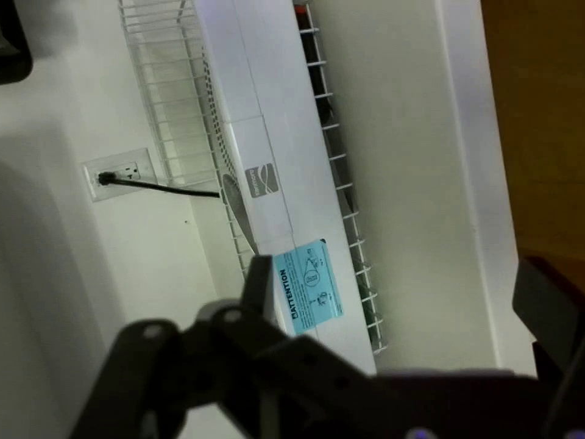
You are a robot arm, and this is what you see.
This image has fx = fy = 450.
Tell me the width of the blue label at (302,266) in the real world. Report lengths in centimeters. Return JSON. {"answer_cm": 6.2}
The blue label at (302,266) — real length? Report lengths in centimeters. Return JSON. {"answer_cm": 9.4}
